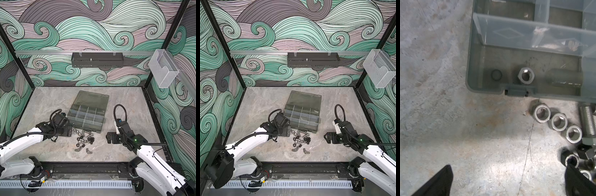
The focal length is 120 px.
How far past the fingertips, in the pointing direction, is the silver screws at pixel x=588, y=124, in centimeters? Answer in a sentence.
Depth-wise, along the approach, the silver screws at pixel x=588, y=124 lie in front of the fingers by 7.3 cm.
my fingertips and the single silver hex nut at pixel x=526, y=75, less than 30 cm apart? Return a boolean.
true
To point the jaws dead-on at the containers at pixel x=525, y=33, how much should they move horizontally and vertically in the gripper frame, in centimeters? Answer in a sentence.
You point straight at the containers at pixel x=525, y=33 after moving 2.1 cm right and 9.1 cm up.
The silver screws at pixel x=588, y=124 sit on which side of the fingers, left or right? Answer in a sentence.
Compared with the jaws, the silver screws at pixel x=588, y=124 are off to the right.
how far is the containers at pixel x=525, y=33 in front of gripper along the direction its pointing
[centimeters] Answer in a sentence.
In the pointing direction, the distance still to close between the jaws and the containers at pixel x=525, y=33 is 8.9 cm.
